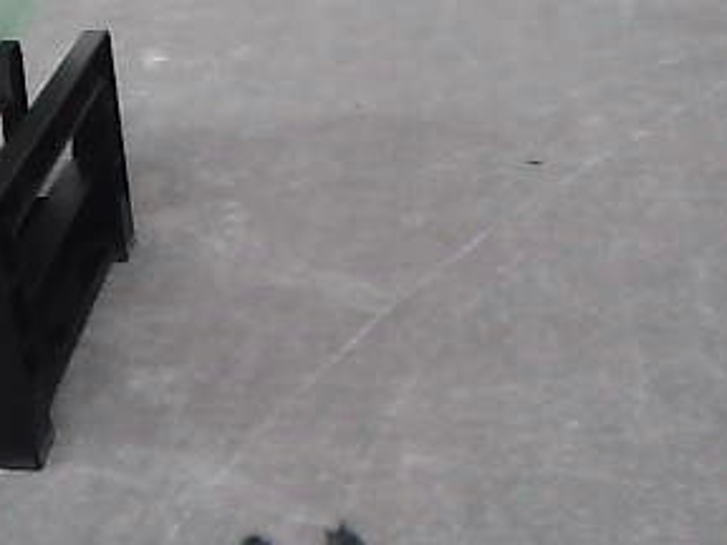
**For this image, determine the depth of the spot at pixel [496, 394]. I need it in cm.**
About 32.9 centimeters

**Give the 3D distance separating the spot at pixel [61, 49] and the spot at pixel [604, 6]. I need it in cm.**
About 27.6 centimeters

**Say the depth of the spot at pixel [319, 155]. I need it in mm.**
About 457 millimeters

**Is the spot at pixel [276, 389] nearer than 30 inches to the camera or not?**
Yes

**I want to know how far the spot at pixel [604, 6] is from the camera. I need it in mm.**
About 601 millimeters

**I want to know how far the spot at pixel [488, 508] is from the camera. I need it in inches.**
About 11.4 inches

